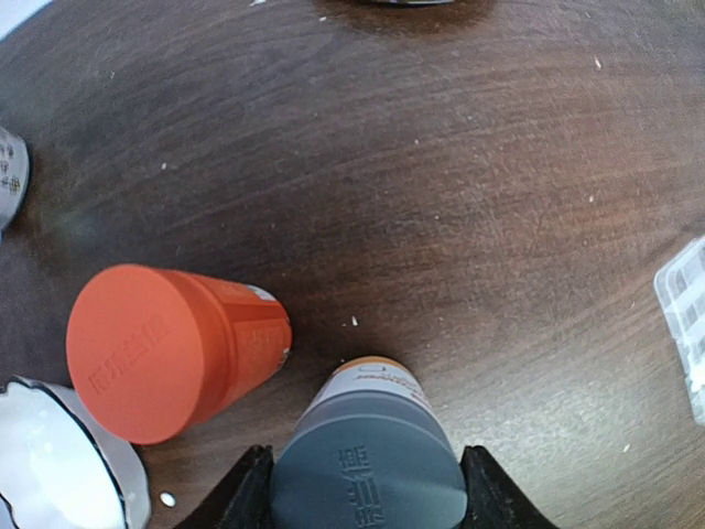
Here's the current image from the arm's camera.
**Work out how far the spot at (605, 226) is from the camera's viewpoint. Give it in inches.**
Estimated at 7.6 inches.

**What distance is the spot at (364, 114) from the camera at? Give it in inches.**
It's 8.0 inches away.

**Find the distance between the spot at (214, 192) and the camera. Give it in inches.**
I'd estimate 7.9 inches.

**What's the camera depth reading for the spot at (376, 86)? Give it in inches.**
8.1 inches or so.

**Looking at this photo, what's the depth of the spot at (289, 435)? Give it in inches.**
7.4 inches.

**Tell me how far into the scene the spot at (658, 136) sits, measured from the camera. Give it in inches.**
Roughly 7.8 inches from the viewpoint.

**Judging from the image, how far is the spot at (264, 136) from the spot at (214, 192)? Give it in inches.**
Just about 1.8 inches.

**Find the distance between the spot at (264, 136) and the camera. Give it in inches.**
I'd say 8.0 inches.

